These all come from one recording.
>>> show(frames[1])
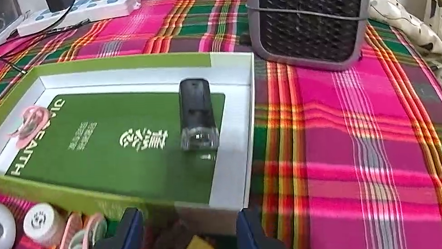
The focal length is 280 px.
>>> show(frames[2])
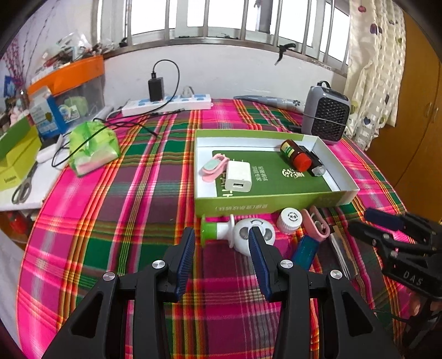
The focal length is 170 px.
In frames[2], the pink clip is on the right.
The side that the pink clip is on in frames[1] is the left.
